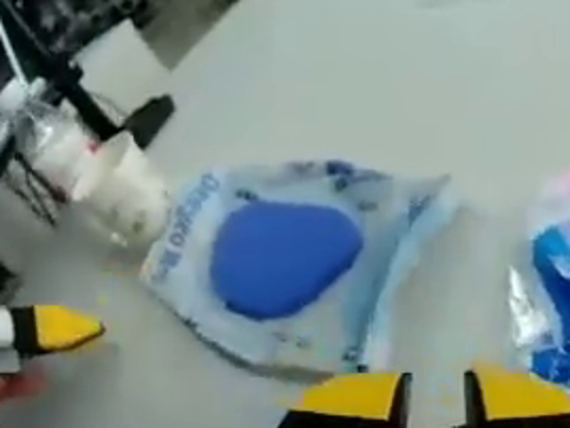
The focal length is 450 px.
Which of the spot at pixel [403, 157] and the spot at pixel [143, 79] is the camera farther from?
spot at pixel [143, 79]
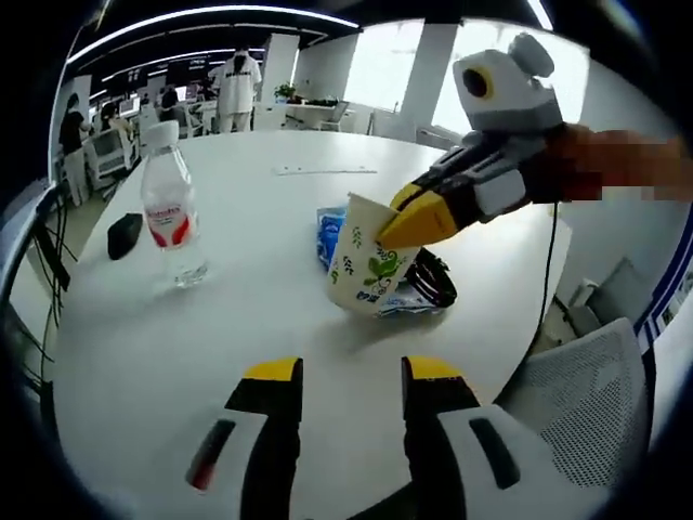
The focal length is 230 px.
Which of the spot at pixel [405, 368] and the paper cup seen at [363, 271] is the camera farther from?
paper cup seen at [363, 271]
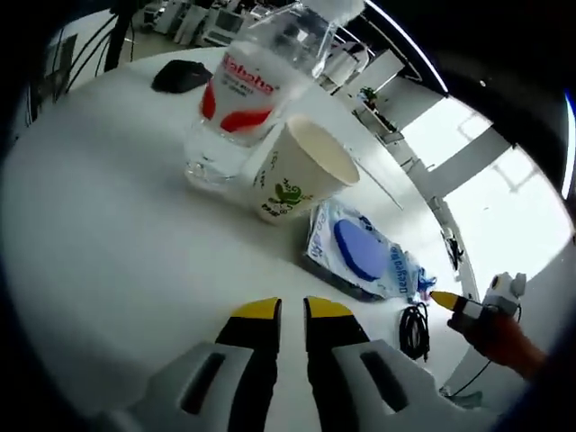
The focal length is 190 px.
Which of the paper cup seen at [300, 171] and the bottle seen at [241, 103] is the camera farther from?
paper cup
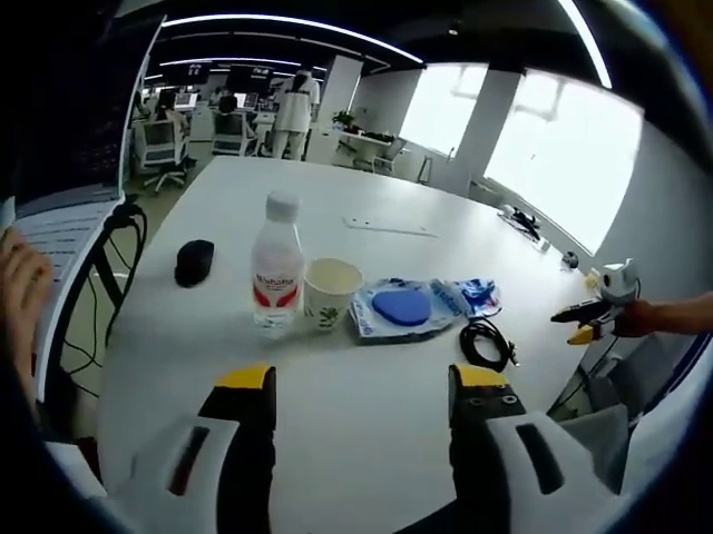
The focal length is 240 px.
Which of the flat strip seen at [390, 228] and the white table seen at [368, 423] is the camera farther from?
flat strip
